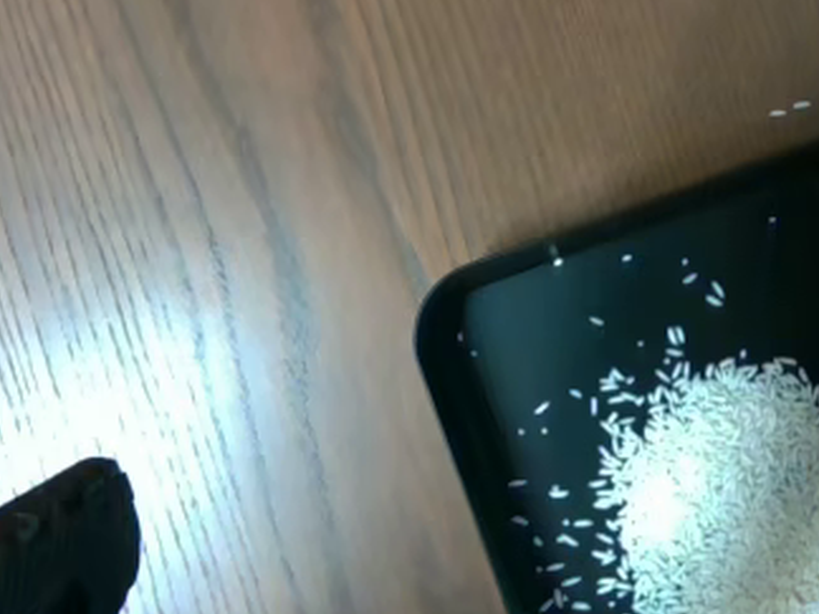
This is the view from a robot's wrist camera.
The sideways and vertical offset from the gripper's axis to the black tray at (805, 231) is 4.9 in right and 3.0 in down.
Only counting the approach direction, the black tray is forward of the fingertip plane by 8.5 in.
